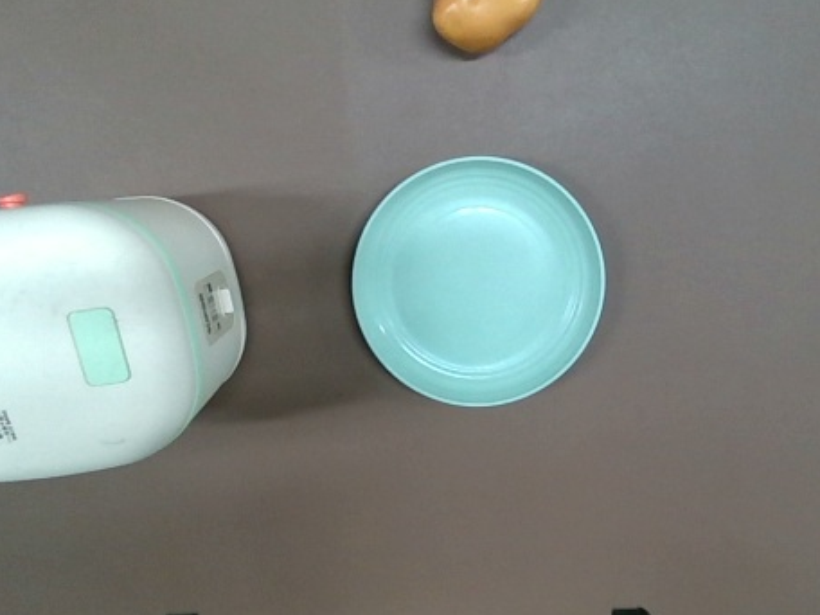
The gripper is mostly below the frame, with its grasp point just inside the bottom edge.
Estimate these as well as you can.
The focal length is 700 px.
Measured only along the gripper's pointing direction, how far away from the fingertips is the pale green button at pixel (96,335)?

I'd say 24.1 centimeters.

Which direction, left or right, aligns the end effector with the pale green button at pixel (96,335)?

Left, no doubt.

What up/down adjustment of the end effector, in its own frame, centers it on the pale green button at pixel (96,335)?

Shift 3.9 centimeters up.

